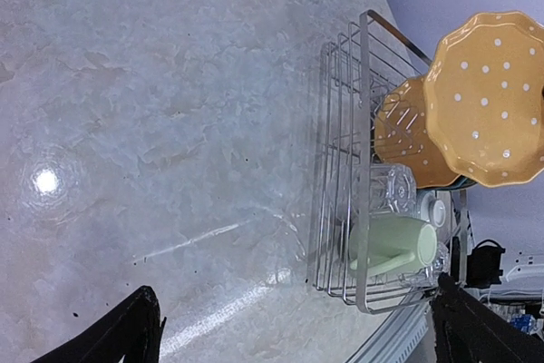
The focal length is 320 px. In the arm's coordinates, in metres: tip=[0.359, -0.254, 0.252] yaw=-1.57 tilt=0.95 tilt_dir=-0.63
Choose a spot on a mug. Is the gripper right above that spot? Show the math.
Mug: at (402, 240)
Where the gripper would land: (136, 251)
Error right in the picture ≈ 0.275 m
Error up in the picture ≈ 0.005 m
Picture right, in the arm's axes = (cos(yaw), sin(yaw)) = (cos(-1.57), sin(-1.57)) = (0.001, -1.000)
Picture up, in the arm's axes = (-sin(yaw), cos(yaw)) = (1.000, 0.001)
Move = error right · picture right + error up · picture up = 0.275 · (0.001, -1.000) + 0.005 · (1.000, 0.001) = (0.005, -0.275) m
New position = tip + move = (0.359, -0.254) + (0.005, -0.275) = (0.364, -0.529) m
Distance to move = √(0.005² + (-0.275)²) = 0.275 m
Lined up (within 0.02 m)? 0.275 ≥ 0.02, so no
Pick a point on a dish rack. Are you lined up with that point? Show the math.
Dish rack: at (367, 63)
Where the gripper would land: (136, 251)
Error right in the picture ≈ 0.229 m
Error up in the picture ≈ 0.224 m
Picture right, in the arm's axes = (cos(yaw), sin(yaw)) = (cos(-1.57), sin(-1.57)) = (0.001, -1.000)
Picture up, in the arm's axes = (-sin(yaw), cos(yaw)) = (1.000, 0.001)
Move = error right · picture right + error up · picture up = 0.229 · (0.001, -1.000) + 0.224 · (1.000, 0.001) = (0.224, -0.229) m
New position = tip + move = (0.359, -0.254) + (0.224, -0.229) = (0.583, -0.483) m
Distance to move = √(0.224² + (-0.229)²) = 0.320 m
Lined up (within 0.02 m)? 0.320 ≥ 0.02, so no
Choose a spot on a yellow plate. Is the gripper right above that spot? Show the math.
Yellow plate: at (492, 126)
Where the gripper would land: (136, 251)
Error right in the picture ≈ 0.289 m
Error up in the picture ≈ 0.120 m
Picture right, in the arm's axes = (cos(yaw), sin(yaw)) = (cos(-1.57), sin(-1.57)) = (0.001, -1.000)
Picture up, in the arm's axes = (-sin(yaw), cos(yaw)) = (1.000, 0.001)
Move = error right · picture right + error up · picture up = 0.289 · (0.001, -1.000) + 0.120 · (1.000, 0.001) = (0.120, -0.289) m
New position = tip + move = (0.359, -0.254) + (0.120, -0.289) = (0.479, -0.543) m
Distance to move = √(0.120² + (-0.289)²) = 0.313 m
Lined up (within 0.02 m)? 0.313 ≥ 0.02, so no
